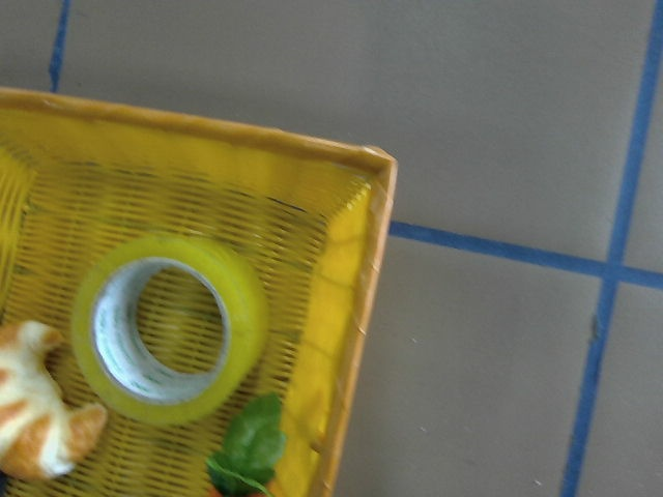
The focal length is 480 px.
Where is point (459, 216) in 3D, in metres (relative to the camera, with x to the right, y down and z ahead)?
(0.083, -0.020, 0.313)

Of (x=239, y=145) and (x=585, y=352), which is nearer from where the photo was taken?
(x=239, y=145)

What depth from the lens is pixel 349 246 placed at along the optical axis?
0.906ft

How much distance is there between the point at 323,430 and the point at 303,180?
0.142 metres

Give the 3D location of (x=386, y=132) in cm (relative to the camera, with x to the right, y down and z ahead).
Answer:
(3.6, -7.7, 32.0)

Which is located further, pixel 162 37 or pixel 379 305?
pixel 162 37

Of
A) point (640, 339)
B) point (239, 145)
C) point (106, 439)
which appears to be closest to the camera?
point (239, 145)

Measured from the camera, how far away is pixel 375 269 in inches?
10.02

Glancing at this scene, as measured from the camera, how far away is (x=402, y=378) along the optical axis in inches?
12.35

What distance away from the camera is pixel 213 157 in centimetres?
28.9

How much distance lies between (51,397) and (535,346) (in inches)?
12.34

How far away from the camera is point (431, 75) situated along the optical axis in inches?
12.52

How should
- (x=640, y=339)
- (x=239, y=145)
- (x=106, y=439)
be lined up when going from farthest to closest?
(x=106, y=439), (x=640, y=339), (x=239, y=145)

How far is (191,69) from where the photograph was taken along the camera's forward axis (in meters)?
0.336

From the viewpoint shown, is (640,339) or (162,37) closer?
(640,339)

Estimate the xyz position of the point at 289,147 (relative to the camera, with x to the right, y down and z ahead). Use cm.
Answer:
(-2.3, -5.4, 26.0)

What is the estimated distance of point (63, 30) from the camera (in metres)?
0.348

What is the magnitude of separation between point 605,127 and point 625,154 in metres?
0.021

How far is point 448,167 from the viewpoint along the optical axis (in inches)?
12.39

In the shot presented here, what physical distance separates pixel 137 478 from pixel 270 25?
0.324 m

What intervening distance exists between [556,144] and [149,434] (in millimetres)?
331

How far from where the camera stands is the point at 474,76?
315 mm

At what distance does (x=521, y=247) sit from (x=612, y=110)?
0.105 metres
